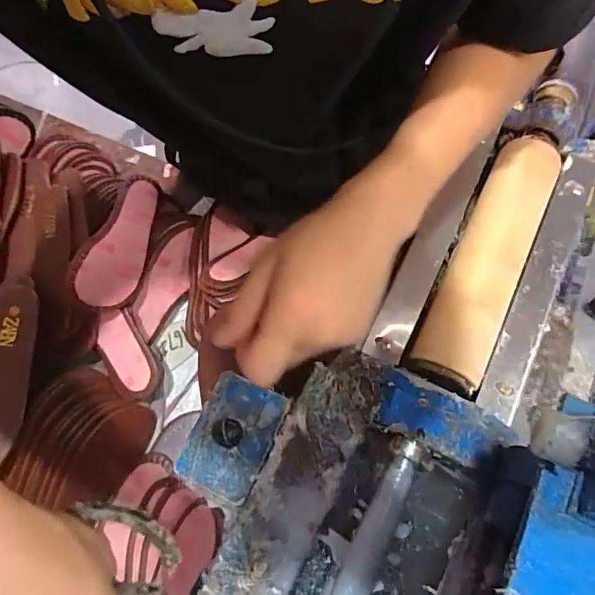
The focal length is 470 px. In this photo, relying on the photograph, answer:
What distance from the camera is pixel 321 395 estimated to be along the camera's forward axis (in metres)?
0.362

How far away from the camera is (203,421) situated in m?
0.361

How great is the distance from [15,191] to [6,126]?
104 mm

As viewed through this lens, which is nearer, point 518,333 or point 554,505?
point 554,505

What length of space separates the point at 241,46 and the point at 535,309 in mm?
298

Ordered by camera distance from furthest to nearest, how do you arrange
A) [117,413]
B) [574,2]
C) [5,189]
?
1. [5,189]
2. [117,413]
3. [574,2]

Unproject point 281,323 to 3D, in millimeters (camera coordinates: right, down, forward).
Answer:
(-9, 15, 267)

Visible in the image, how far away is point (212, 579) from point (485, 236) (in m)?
0.330

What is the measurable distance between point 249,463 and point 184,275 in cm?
36.1

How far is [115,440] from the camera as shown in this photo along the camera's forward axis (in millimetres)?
553

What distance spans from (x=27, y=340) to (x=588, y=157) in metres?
0.617

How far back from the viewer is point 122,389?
1.911 feet

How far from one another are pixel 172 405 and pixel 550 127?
0.527 m

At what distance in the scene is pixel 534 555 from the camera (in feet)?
0.598

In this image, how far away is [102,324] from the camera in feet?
1.892

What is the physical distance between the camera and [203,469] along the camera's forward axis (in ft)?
1.134

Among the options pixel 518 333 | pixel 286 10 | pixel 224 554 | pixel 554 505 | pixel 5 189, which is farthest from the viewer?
pixel 5 189

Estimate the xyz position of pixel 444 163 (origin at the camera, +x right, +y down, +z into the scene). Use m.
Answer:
(0.097, -0.089, 0.311)

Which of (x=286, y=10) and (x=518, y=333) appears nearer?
(x=286, y=10)

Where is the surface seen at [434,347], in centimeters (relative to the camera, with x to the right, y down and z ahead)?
(10.8, 3.9, 36.9)

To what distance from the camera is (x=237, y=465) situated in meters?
0.345

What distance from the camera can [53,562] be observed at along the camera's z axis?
0.664ft
